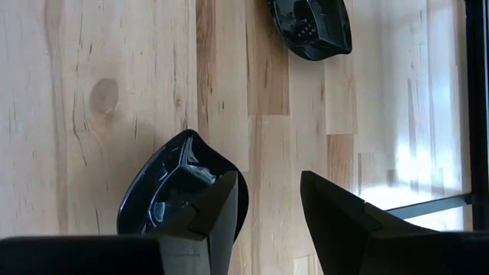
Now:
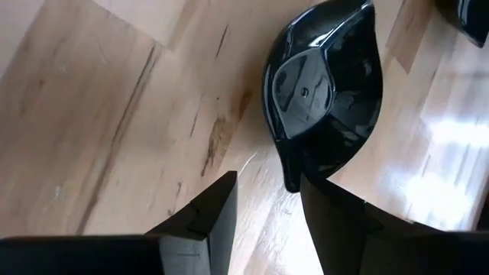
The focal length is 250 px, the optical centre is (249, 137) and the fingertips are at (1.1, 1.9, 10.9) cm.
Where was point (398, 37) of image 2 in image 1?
[258, 98]
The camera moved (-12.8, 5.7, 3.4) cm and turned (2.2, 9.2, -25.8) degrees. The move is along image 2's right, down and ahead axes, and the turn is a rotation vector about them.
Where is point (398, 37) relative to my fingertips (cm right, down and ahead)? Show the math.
Match in image 1: (258, 98)
Lens distortion: small
With the camera's turn undone = (258, 98) rotated by (-2.2, -9.2, 25.8) degrees = (233, 106)
Parallax in x = 233 - 398 = -165 px
Pixels from centre = 233 - 249 = -16 px
Depth = (focal length * move right - pixels from centre * move ahead) / parallax = (250 * (-12.8) - (-16) * 3.4) / (-165) = (-3200 - (-54.4)) / (-165) = -3145.6 / (-165) = 19.1 cm
Right of the camera = (x - centre x) * depth / focal length = (398 - 249) * 19.1 / 250 = 11.4 cm
Down from the camera = (y - centre y) * depth / focal length = (37 - 137) * 19.1 / 250 = -7.6 cm
Offset = (right, down, depth) - fingertips = (11.4, -7.6, 19.1) - (1.1, 1.9, 10.9) = (10.3, -9.5, 8.2) cm
Between the fingers? no
